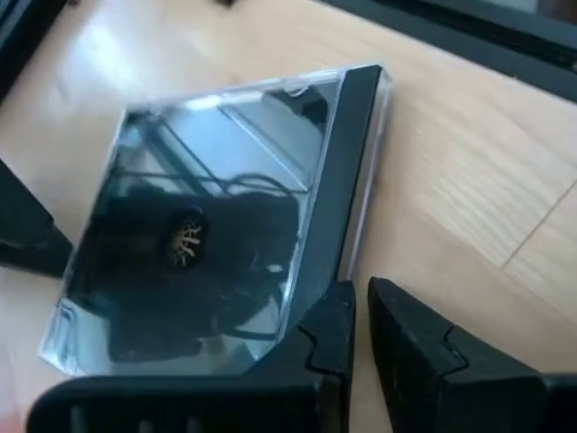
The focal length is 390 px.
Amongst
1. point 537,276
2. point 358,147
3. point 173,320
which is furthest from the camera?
point 173,320

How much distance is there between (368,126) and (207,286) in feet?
0.25

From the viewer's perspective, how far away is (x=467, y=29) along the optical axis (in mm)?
114

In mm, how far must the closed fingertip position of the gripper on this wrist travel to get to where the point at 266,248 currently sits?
32

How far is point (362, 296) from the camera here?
10.8cm

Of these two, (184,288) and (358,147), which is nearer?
(358,147)

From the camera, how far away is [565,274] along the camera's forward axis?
3.28 inches

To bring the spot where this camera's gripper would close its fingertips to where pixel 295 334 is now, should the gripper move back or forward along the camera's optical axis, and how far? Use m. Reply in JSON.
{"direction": "back", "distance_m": 0.036}

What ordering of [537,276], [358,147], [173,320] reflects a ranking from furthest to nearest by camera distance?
[173,320]
[358,147]
[537,276]

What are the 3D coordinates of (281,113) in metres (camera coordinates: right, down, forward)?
(-0.002, -0.036, 0.138)

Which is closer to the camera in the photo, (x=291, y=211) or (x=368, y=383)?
(x=368, y=383)

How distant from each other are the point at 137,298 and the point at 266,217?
68mm

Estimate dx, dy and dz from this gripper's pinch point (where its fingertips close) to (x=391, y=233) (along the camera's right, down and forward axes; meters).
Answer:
(0.010, -0.016, 0.000)

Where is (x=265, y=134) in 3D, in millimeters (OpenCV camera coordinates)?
(-8, -29, 140)

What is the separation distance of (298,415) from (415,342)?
0.04 m

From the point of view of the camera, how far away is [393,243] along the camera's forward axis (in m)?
0.11

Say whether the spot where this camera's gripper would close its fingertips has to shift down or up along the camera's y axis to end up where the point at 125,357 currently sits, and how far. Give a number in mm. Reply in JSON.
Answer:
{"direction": "down", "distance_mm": 33}

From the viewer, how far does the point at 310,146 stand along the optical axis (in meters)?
0.12

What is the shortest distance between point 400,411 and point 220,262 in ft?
0.25

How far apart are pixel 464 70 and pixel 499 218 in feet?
0.15

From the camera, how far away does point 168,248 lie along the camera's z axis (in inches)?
6.10

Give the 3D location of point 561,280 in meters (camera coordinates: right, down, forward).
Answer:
(0.062, 0.015, 0.083)

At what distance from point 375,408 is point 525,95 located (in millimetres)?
91

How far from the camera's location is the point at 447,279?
97 mm

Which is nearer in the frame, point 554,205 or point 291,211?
point 554,205

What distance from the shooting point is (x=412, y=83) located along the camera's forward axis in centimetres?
12.0

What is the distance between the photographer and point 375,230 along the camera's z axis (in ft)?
0.36
